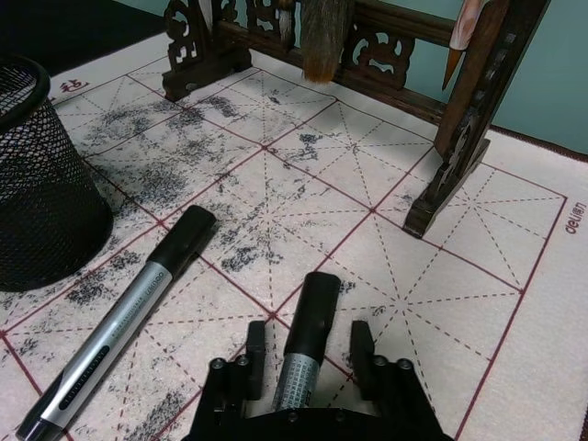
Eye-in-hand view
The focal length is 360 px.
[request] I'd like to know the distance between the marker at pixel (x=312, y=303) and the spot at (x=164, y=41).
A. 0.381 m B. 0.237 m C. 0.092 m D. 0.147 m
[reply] A
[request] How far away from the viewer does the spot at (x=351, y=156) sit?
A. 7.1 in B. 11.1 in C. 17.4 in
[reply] B
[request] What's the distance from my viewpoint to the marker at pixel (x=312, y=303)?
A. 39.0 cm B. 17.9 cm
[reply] B
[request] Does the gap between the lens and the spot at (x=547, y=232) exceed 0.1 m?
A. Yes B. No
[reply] A
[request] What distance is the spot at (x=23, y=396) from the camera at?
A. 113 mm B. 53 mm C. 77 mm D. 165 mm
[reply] D
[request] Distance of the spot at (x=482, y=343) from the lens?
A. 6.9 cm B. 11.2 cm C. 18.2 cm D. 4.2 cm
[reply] C
